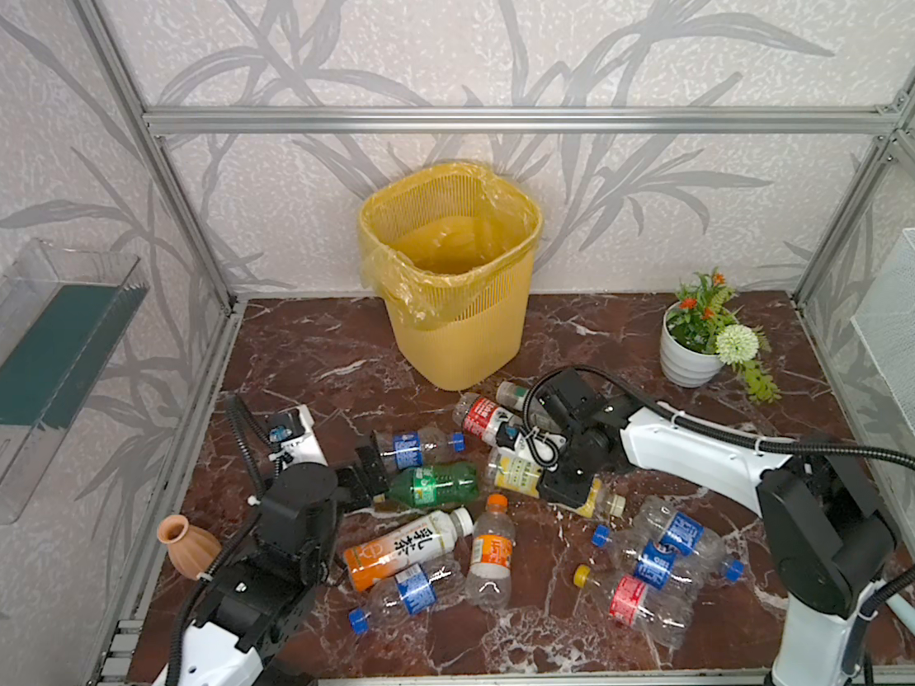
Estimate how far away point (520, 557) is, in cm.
89.5
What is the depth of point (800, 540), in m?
0.488
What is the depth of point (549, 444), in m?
0.821
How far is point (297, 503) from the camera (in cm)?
55.6
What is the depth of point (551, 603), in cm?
85.2
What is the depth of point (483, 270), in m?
0.856
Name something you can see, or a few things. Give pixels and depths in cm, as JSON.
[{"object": "orange white tea bottle", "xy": [368, 561], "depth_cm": 83.4}, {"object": "artificial green flowering plant", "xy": [703, 317], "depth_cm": 99.1}, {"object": "white flower pot", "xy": [690, 367], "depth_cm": 102.4}]
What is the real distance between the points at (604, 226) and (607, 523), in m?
0.551
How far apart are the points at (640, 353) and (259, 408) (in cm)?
69.8
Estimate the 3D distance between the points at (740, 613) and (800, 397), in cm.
42.3
